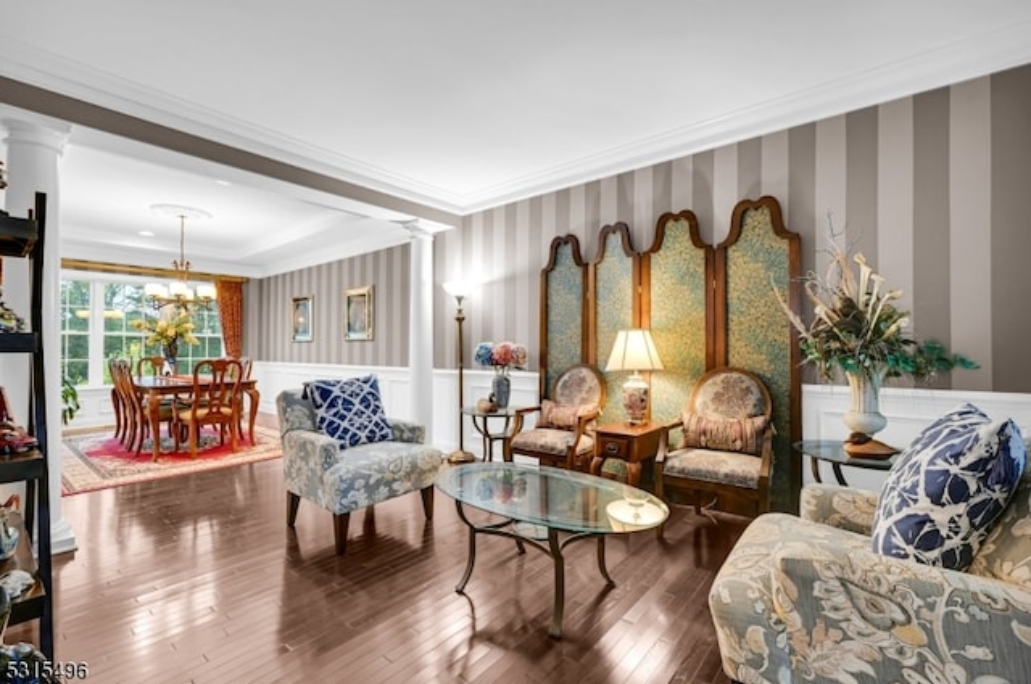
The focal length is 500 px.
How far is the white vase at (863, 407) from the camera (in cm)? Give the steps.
Edges: (862, 373), (863, 442)
Real size ≈ 35.2 cm
Size in pixels = √((863 - 862)² + (442 - 373)²) = 69 px
Distance from the camera = focal length · real size / size in pixels = 500 · 35.2 / 69 = 255.1 cm
